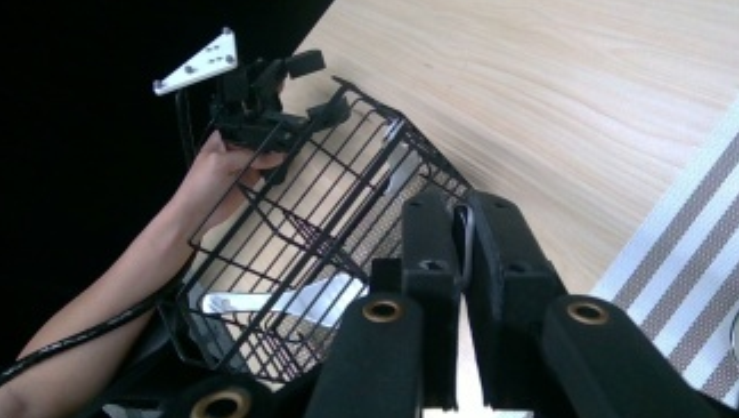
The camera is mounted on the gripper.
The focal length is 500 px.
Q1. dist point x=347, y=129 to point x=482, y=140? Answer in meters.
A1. 0.168 meters.

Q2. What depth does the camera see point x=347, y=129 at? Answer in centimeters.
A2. 54.0 centimeters.

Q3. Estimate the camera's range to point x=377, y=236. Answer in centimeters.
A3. 45.5 centimeters.

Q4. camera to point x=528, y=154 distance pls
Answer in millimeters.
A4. 397 millimeters.

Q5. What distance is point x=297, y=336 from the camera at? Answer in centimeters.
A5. 45.6 centimeters.

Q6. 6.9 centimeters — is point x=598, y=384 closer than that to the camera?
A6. Yes.

